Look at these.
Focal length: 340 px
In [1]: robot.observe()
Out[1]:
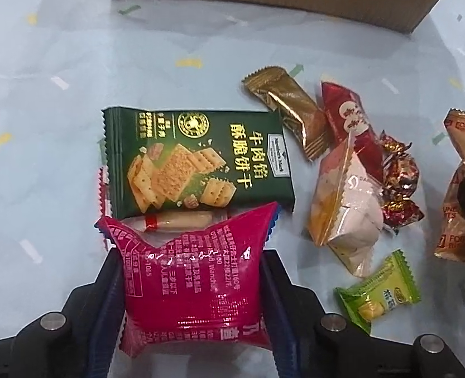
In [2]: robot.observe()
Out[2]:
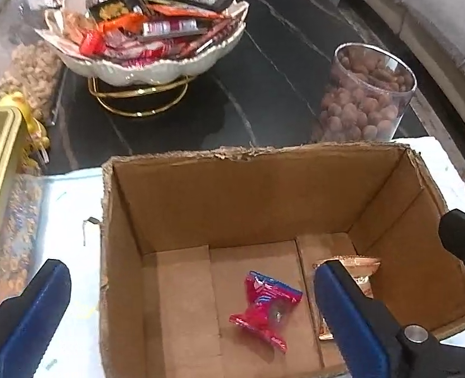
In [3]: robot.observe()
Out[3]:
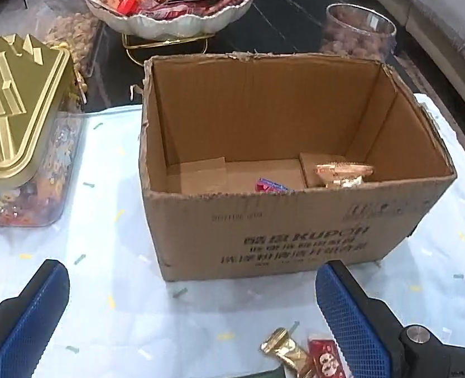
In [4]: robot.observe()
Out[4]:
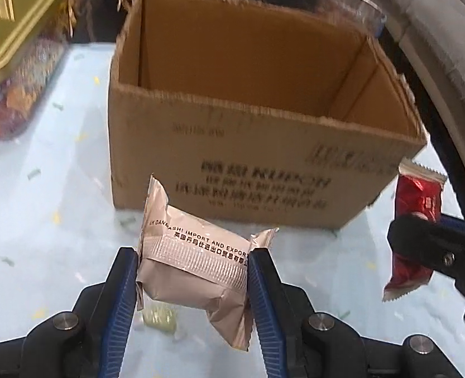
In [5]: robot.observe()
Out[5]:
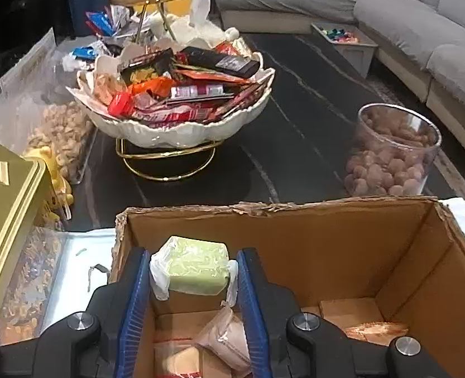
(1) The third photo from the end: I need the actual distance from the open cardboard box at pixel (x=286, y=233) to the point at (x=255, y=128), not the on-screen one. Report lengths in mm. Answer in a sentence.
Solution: I'd say 148 mm.
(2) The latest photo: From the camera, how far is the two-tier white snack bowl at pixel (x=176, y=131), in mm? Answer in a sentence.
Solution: It's 371 mm away.
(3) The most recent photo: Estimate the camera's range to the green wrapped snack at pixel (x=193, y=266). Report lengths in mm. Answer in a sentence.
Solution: It's about 116 mm away.
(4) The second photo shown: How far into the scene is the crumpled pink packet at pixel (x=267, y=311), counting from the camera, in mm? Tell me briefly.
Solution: About 290 mm from the camera.
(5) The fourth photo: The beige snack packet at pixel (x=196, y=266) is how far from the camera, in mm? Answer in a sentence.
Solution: It's about 116 mm away.
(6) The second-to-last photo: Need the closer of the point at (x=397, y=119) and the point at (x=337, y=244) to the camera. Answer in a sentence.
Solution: The point at (x=397, y=119) is closest.
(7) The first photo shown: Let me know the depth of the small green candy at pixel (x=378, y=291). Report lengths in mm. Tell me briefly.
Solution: Looks like 151 mm.
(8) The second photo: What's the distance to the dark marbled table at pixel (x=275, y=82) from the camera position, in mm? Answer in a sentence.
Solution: The dark marbled table at pixel (x=275, y=82) sits about 515 mm away.
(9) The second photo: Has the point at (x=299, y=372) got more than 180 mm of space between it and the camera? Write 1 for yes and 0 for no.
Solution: 1
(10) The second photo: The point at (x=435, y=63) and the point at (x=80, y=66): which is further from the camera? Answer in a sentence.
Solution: The point at (x=435, y=63) is the more distant one.
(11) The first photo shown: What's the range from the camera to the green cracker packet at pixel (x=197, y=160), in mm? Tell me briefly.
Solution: Close to 149 mm.
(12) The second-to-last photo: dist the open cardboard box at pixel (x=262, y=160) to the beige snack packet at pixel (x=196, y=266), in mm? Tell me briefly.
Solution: roughly 139 mm
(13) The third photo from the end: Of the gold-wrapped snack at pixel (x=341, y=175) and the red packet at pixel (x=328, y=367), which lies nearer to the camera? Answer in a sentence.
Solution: The red packet is nearer the lens.
